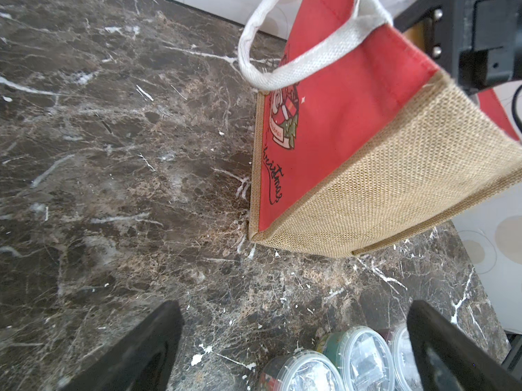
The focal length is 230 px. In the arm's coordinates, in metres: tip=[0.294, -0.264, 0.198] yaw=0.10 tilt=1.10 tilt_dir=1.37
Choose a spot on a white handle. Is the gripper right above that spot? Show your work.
White handle: at (369, 16)
Where the gripper would land: (199, 327)
Offset right in the image ≈ 0.021 m
Offset up in the image ≈ 0.147 m
Image right, in the arm's axes = (cos(yaw), sin(yaw)) = (cos(0.10), sin(0.10)) = (0.995, 0.100)
Image up, in the arm's axes = (-sin(yaw), cos(yaw)) = (-0.100, 0.995)
Move = offset right × image right + offset up × image up = 0.021 × (0.995, 0.100) + 0.147 × (-0.100, 0.995) = (0.006, 0.148) m
Goal = tip + move = (0.294, -0.264) + (0.006, 0.148) = (0.300, -0.116) m
Distance to move = √(0.006² + 0.148²) = 0.148 m
Lined up (within 0.02 m)? 0.148 ≥ 0.02, so no
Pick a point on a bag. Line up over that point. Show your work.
Bag: at (380, 152)
Where the gripper would land: (199, 327)
Offset right in the image ≈ 0.062 m
Offset up in the image ≈ 0.094 m
Image right, in the arm's axes = (cos(yaw), sin(yaw)) = (cos(0.10), sin(0.10)) = (0.995, 0.100)
Image up, in the arm's axes = (-sin(yaw), cos(yaw)) = (-0.100, 0.995)
Move = offset right × image right + offset up × image up = 0.062 × (0.995, 0.100) + 0.094 × (-0.100, 0.995) = (0.052, 0.100) m
Goal = tip + move = (0.294, -0.264) + (0.052, 0.100) = (0.346, -0.164) m
Distance to move = √(0.052² + 0.100²) = 0.113 m
Lined up already (within 0.02 m)? 0.113 ≥ 0.02, so no
